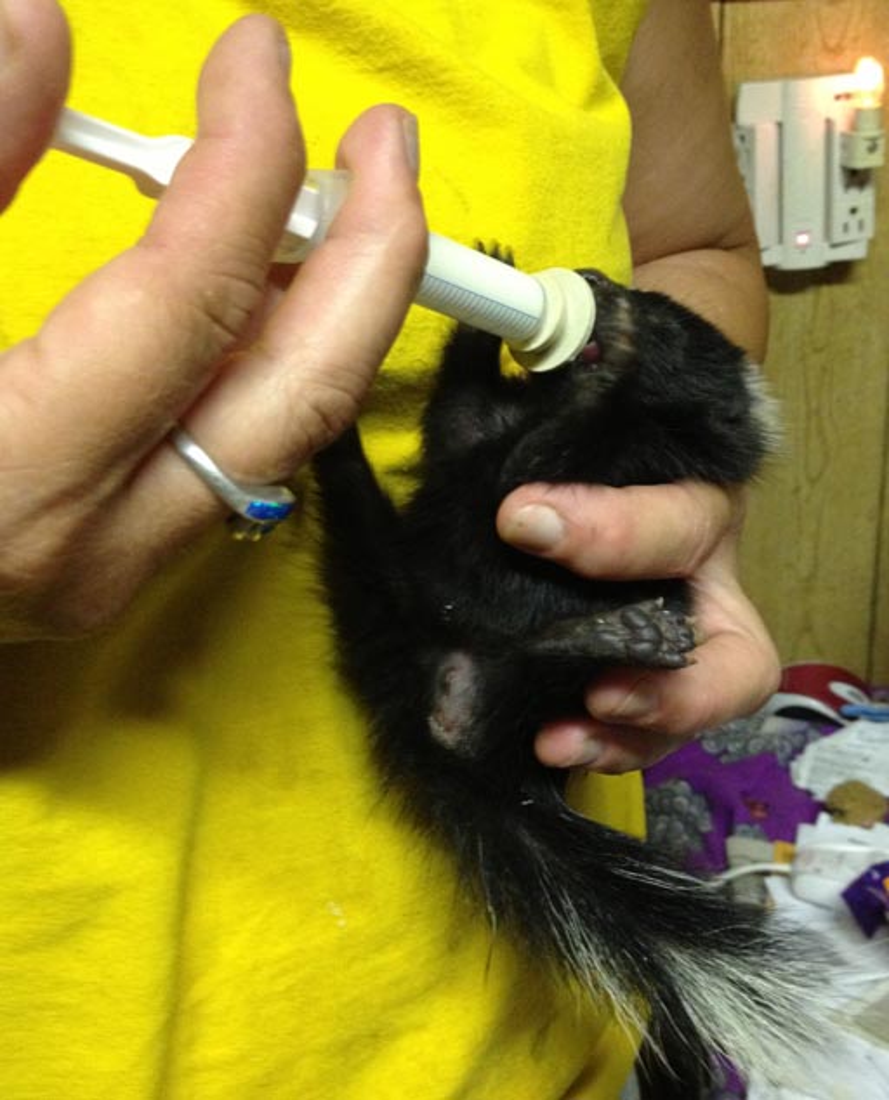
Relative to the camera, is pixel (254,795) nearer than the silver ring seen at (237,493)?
No.
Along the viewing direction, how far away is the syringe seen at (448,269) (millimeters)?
Approximately 361 mm.
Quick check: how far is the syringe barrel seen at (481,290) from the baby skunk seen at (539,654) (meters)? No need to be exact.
Straight line: 0.16 m.
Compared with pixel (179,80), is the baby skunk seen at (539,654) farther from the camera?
Yes.
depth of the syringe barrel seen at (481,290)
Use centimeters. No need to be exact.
Estimated at 37 cm.
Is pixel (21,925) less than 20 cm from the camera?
No.
